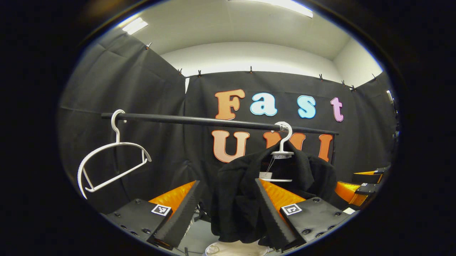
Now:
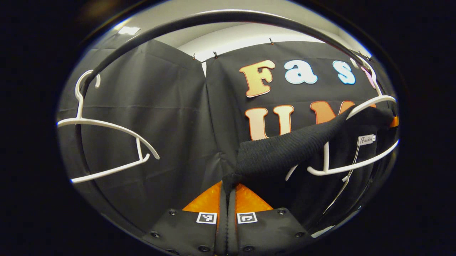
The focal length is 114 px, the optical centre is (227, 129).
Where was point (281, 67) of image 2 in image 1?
[250, 98]
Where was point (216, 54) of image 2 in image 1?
[199, 73]
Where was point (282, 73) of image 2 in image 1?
[249, 104]
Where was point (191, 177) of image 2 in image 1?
[163, 177]
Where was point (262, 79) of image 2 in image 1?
[230, 107]
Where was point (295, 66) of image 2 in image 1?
[262, 98]
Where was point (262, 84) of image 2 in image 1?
[229, 111]
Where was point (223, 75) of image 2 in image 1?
[200, 95]
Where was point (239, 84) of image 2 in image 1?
[212, 107]
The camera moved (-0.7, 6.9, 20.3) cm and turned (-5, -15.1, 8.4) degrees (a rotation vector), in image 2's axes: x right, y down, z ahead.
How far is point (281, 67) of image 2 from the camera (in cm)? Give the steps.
In image 1: (250, 98)
Lens distortion: too large to triangulate
Depth by eye ≈ 61.4 cm
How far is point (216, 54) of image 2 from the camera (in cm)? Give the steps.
In image 1: (199, 73)
Lens distortion: too large to triangulate
Depth by eye ≈ 92.9 cm
